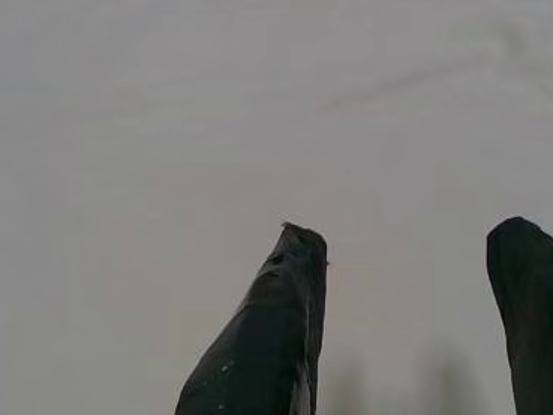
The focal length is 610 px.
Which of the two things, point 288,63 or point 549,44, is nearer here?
point 549,44

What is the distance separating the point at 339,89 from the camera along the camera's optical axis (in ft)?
1.13

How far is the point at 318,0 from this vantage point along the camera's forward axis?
1.275ft

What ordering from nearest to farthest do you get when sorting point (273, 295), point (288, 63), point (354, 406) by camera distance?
point (273, 295) → point (354, 406) → point (288, 63)

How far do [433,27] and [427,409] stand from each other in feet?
0.69

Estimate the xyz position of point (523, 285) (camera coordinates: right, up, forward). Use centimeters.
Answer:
(3.6, -1.1, 8.5)

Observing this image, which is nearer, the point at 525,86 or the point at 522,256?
the point at 522,256

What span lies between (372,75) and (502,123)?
0.266ft

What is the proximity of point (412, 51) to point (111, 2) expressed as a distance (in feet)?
0.81

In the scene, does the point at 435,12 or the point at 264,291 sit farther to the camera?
the point at 435,12

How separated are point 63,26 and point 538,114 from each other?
35.2 centimetres

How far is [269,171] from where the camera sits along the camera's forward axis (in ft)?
1.09

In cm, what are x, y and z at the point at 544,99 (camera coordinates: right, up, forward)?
(13.3, 5.4, 29.1)

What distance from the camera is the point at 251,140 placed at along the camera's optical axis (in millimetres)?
349

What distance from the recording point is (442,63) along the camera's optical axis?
32.7cm

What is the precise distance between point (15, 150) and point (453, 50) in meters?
0.28

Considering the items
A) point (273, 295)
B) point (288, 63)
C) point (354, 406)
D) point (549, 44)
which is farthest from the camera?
point (288, 63)

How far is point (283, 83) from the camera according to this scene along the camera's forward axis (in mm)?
363

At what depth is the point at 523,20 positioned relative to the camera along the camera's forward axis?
32.0 cm

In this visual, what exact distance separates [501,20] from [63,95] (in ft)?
0.94

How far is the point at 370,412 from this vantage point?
0.25 meters

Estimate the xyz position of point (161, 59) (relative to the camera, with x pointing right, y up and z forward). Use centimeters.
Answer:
(-7.5, 9.8, 41.3)

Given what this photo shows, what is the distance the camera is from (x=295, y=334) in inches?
2.92
